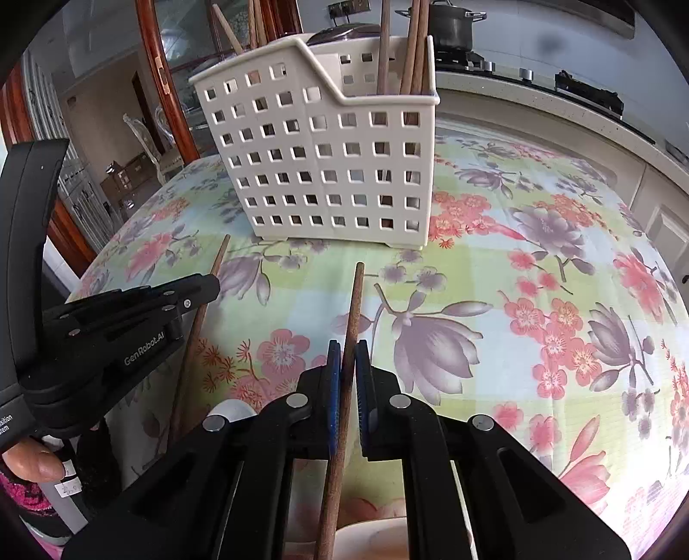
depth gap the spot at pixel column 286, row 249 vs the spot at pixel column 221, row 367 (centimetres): 6.3
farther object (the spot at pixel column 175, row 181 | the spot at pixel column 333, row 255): spot at pixel column 175, row 181
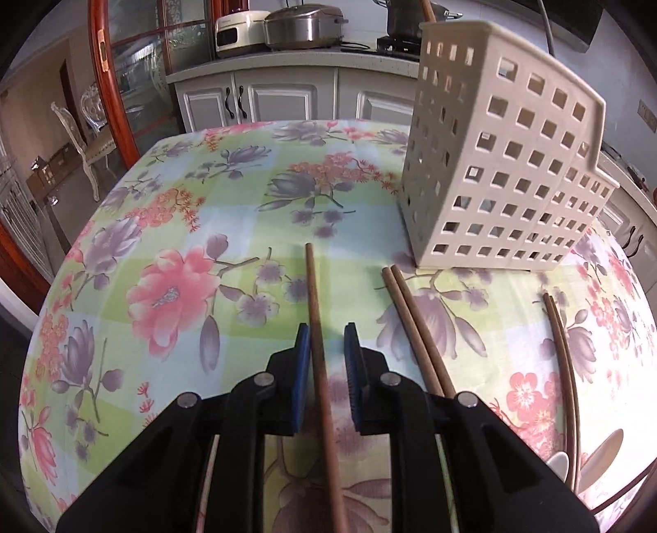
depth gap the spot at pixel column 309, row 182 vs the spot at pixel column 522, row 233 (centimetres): 9.7
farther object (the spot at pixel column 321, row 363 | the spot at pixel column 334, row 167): spot at pixel column 334, row 167
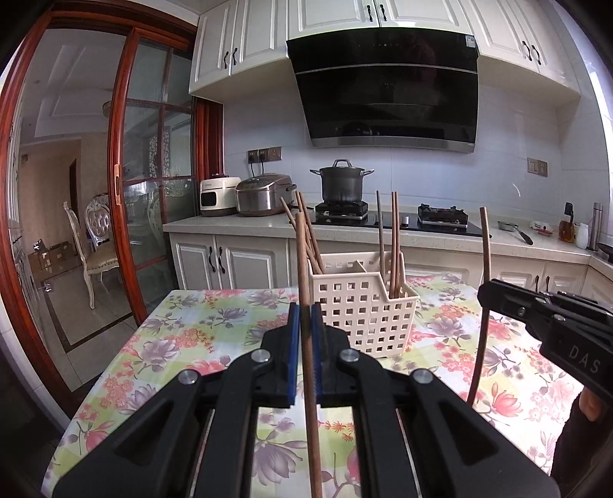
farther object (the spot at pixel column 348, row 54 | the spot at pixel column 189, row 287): spot at pixel column 189, row 287
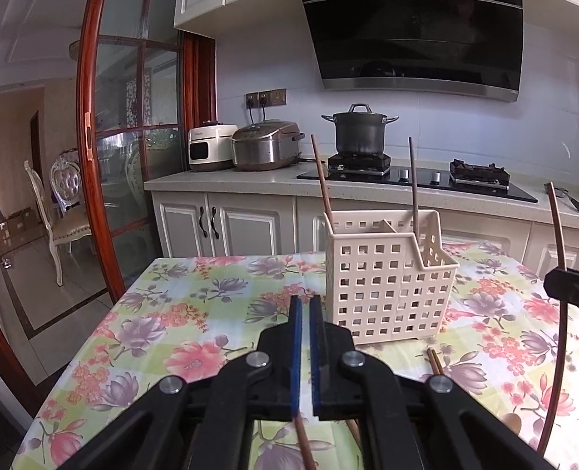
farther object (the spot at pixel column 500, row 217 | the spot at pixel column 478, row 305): spot at pixel column 500, row 217
